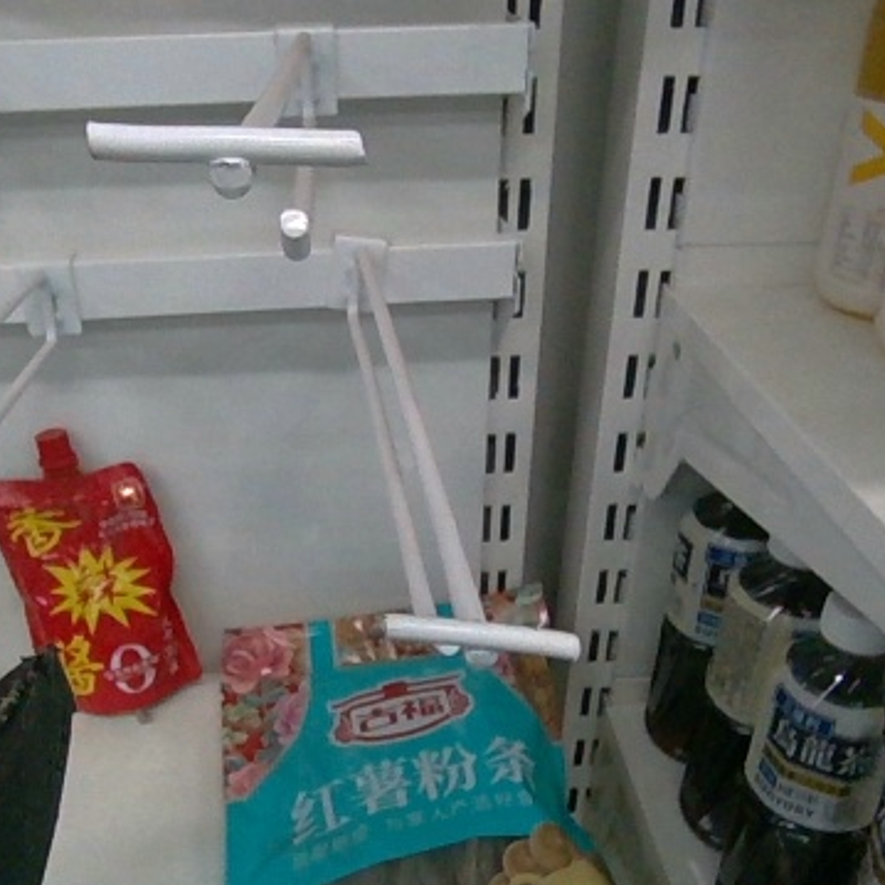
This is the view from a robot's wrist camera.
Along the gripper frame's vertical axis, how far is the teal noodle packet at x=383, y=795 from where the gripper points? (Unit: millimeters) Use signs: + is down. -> 310
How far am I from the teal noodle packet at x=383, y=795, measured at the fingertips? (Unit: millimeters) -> 407
